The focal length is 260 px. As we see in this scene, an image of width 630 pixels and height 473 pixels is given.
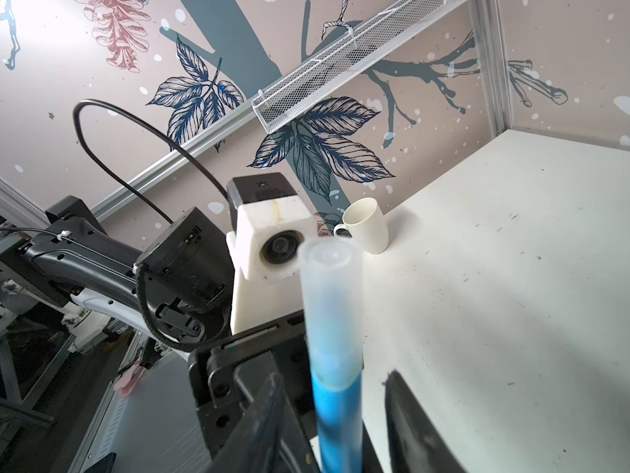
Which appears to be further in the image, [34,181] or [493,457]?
[34,181]

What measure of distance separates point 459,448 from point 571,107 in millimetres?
645

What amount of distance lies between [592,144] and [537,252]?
1.069 ft

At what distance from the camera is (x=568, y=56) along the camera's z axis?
477 millimetres

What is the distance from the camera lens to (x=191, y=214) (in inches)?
7.90

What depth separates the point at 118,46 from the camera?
496 millimetres

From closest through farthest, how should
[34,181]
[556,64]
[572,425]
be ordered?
[572,425] < [556,64] < [34,181]

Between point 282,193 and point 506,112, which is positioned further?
point 506,112

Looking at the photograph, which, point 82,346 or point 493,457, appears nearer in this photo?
point 493,457

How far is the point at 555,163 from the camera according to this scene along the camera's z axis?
0.49m

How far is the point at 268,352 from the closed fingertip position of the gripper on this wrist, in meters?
0.06

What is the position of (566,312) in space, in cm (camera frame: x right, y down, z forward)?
(33.0, 9.3, 32.6)

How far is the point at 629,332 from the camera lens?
280 mm

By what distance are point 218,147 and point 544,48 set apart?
0.71 metres

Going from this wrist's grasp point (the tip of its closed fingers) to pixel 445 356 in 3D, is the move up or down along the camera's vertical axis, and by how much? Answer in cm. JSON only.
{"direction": "down", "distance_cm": 11.2}

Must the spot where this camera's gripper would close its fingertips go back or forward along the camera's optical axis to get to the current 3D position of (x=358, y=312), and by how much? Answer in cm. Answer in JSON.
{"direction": "back", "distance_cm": 2.8}

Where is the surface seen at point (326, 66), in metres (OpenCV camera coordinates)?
(0.024, -0.316, 0.526)

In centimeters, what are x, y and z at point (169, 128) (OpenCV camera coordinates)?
(-29.9, -20.8, 56.8)

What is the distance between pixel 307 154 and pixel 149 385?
2.210 ft

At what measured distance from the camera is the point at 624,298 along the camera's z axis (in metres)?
0.30

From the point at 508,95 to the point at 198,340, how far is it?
0.83 metres

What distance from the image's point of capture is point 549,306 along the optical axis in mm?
340

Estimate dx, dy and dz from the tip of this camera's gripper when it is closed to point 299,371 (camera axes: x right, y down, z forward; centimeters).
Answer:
(-1.5, 1.5, 4.1)

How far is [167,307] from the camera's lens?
25.8 cm

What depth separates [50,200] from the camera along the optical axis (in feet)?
1.91

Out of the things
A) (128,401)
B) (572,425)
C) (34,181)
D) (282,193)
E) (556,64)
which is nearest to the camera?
(282,193)

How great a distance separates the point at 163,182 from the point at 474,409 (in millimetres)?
680
